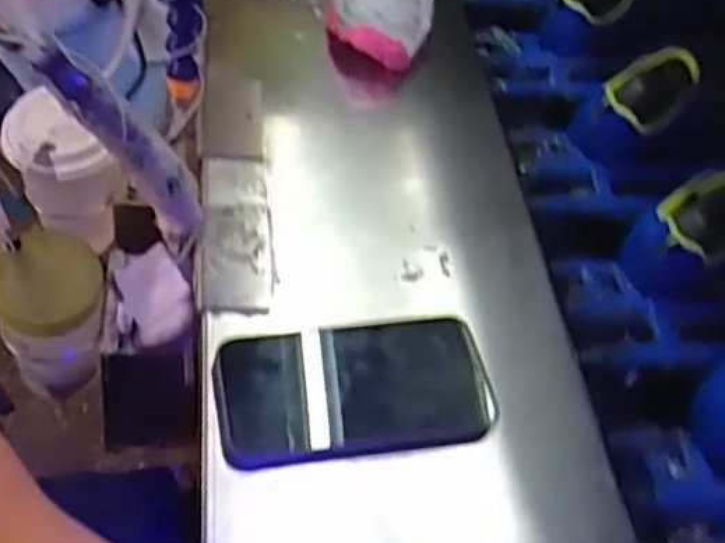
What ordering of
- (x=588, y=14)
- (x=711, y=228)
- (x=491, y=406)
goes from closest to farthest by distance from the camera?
1. (x=491, y=406)
2. (x=711, y=228)
3. (x=588, y=14)

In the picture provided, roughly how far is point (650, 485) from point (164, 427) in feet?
1.132

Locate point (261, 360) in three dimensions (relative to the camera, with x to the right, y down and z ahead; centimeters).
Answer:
(-6.1, 5.4, 48.7)

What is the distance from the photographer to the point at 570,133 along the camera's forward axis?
2.400ft

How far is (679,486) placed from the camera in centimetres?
55.5

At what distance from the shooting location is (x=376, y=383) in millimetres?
498

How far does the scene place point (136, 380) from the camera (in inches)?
22.49

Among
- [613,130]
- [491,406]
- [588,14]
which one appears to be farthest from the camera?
[588,14]

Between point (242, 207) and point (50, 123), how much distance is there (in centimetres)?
15.9

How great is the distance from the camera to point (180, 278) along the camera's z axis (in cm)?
55.3

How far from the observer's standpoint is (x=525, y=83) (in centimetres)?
80.5

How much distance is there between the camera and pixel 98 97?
1.476 ft

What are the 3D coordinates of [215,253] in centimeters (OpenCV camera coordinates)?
(-9.8, -1.2, 53.6)

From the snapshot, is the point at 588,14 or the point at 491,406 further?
the point at 588,14

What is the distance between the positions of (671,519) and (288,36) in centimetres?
47.0

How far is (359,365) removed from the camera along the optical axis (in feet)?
1.642

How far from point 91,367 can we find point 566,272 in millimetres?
374

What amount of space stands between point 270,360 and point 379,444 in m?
0.081

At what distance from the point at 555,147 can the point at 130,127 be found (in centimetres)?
39.8

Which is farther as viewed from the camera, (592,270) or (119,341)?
(592,270)

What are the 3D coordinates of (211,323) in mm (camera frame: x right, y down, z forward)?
(-95, 32, 504)

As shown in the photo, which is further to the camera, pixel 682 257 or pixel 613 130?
pixel 613 130

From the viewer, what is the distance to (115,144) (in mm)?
475
